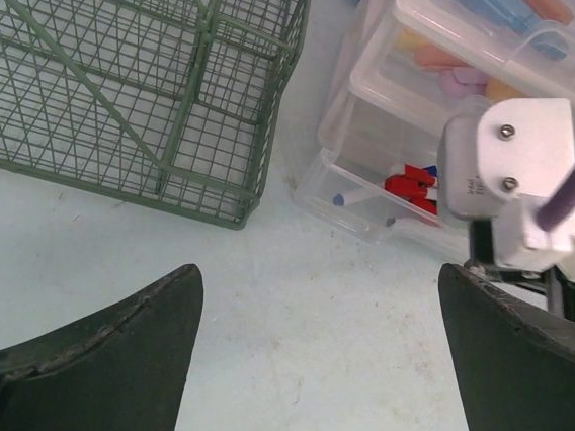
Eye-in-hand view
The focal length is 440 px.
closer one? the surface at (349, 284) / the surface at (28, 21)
surface at (28, 21)
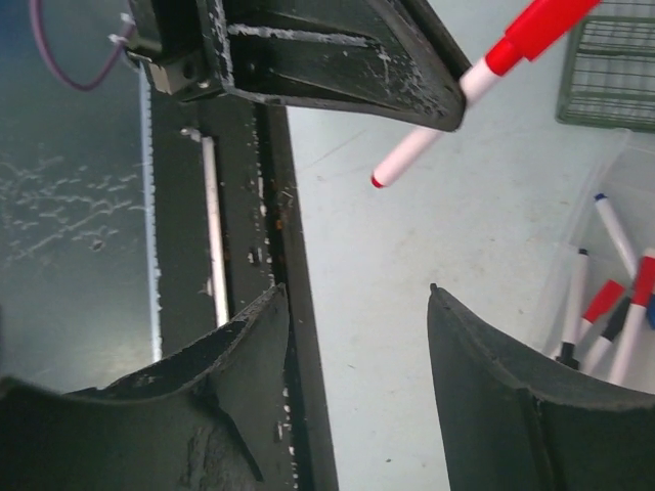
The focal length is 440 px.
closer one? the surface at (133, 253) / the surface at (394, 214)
surface at (394, 214)
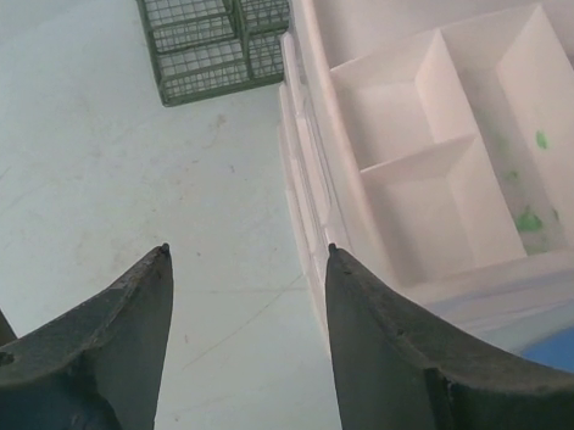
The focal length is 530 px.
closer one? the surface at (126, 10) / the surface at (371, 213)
surface at (371, 213)
